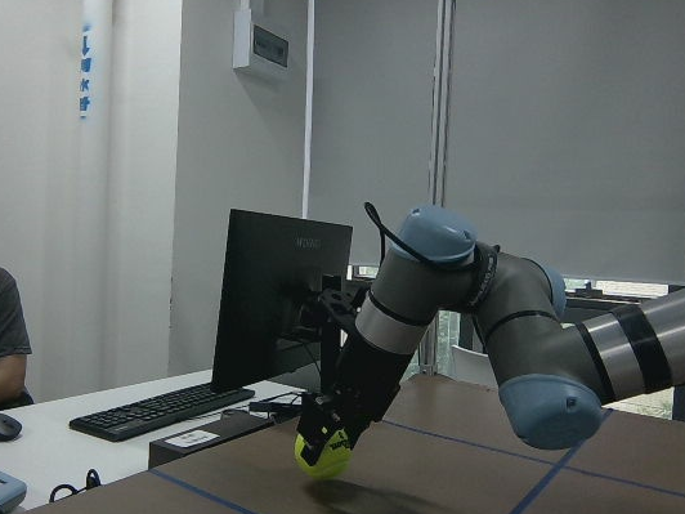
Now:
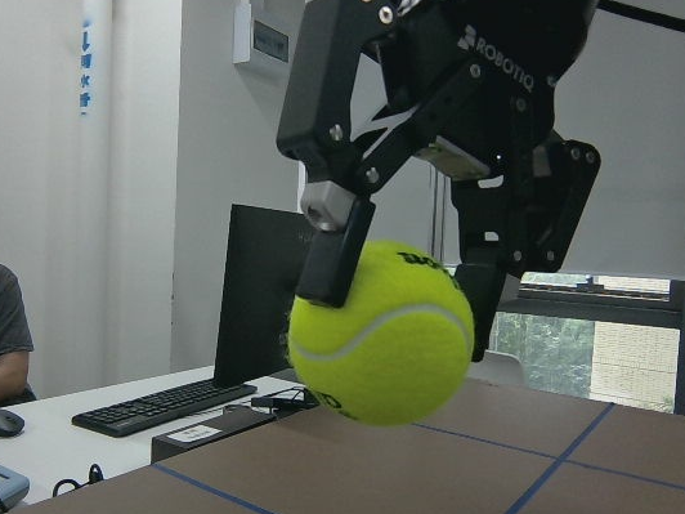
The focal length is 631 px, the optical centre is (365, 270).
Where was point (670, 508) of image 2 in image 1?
out of view
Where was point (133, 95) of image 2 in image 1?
[132, 99]
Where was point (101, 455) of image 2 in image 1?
[98, 460]
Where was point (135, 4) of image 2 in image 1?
[135, 8]
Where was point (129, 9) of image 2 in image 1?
[129, 13]
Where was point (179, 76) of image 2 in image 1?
[179, 80]
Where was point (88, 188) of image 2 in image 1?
[87, 192]
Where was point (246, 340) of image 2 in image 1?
[244, 345]
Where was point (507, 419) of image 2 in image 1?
[506, 425]
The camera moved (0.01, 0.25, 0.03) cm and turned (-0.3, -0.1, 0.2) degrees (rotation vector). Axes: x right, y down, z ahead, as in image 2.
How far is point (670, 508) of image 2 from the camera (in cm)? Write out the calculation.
Same point in image 1: out of view, so can't triangulate
Depth ≈ 73.8 cm
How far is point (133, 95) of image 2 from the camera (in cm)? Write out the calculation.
Same point in image 1: (132, 99)
Lens distortion: small
With the camera's turn undone = (132, 99) rotated by (0.3, 0.1, -0.2) degrees = (132, 96)
Shift in x = 132 - 133 = -1 px, too small to triangulate
Depth ≈ 257.7 cm
